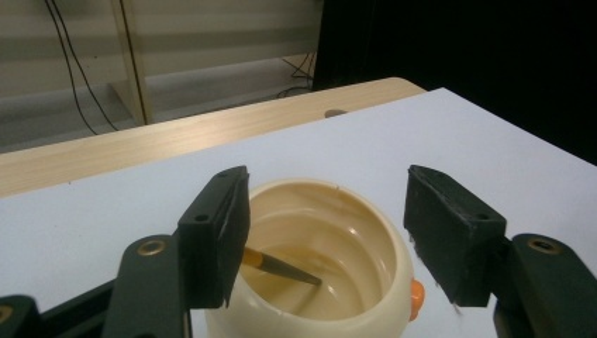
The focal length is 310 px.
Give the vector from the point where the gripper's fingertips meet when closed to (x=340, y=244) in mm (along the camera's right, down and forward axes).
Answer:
(17, 41, 83)

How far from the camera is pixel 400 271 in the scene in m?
0.136

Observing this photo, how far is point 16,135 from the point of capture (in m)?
1.197

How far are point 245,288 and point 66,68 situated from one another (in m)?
1.353

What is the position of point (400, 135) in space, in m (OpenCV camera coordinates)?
(0.142, -0.046, 0.425)

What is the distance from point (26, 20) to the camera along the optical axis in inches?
38.24

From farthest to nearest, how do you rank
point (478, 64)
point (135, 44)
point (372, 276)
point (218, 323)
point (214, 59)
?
point (214, 59) > point (135, 44) > point (478, 64) > point (372, 276) > point (218, 323)

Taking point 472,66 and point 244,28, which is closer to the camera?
point 472,66

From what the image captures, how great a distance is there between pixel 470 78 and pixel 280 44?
100.9 cm

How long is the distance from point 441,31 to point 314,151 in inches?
40.92

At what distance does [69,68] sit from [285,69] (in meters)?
1.205

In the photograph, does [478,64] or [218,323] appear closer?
[218,323]

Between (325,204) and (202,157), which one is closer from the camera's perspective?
(325,204)

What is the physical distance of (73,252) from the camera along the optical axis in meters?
0.222

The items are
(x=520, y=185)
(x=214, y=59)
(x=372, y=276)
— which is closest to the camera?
(x=372, y=276)

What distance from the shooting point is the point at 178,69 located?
55.18 inches

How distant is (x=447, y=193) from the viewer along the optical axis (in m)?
0.082

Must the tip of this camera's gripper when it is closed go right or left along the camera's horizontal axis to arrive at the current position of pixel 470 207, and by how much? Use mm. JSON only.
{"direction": "right", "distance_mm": 33}

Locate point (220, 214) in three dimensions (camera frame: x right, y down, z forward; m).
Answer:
(-0.019, 0.011, 0.074)

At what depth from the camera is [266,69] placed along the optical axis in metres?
1.920

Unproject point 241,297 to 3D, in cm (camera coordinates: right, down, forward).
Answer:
(-2.2, 4.9, 11.7)

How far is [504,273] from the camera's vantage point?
67mm

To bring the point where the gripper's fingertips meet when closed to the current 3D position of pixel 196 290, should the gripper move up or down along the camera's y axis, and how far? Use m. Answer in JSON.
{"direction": "down", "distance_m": 0.022}

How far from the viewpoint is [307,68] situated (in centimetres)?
205.7

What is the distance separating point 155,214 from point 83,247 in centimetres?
5.4

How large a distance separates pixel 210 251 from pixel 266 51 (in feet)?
5.653

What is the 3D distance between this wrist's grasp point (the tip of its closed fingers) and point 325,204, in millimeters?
71
